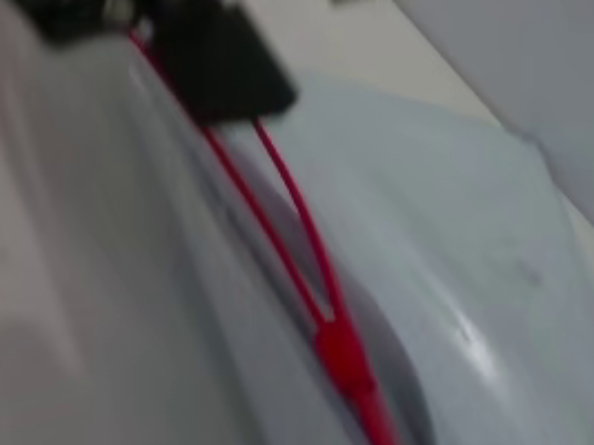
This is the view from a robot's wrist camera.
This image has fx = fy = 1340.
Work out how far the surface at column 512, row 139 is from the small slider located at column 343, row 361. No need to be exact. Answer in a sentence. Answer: In the real scene, the surface at column 512, row 139 and the small slider located at column 343, row 361 are separated by 16 cm, point to point.
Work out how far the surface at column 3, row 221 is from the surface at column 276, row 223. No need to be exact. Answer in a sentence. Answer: In the real scene, the surface at column 3, row 221 and the surface at column 276, row 223 are separated by 8 cm, point to point.
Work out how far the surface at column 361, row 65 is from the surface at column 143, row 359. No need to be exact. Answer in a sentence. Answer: In the real scene, the surface at column 361, row 65 and the surface at column 143, row 359 are separated by 17 cm, point to point.
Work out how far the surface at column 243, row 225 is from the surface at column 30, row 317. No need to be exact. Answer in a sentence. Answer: In the real scene, the surface at column 243, row 225 and the surface at column 30, row 317 are separated by 7 cm, point to point.
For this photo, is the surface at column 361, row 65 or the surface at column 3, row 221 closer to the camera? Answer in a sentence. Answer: Of the surface at column 361, row 65 and the surface at column 3, row 221, the camera is closer to the surface at column 3, row 221.
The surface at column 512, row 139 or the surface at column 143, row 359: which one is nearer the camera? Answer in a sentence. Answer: Between the surface at column 512, row 139 and the surface at column 143, row 359, the one closer to the camera is the surface at column 143, row 359.
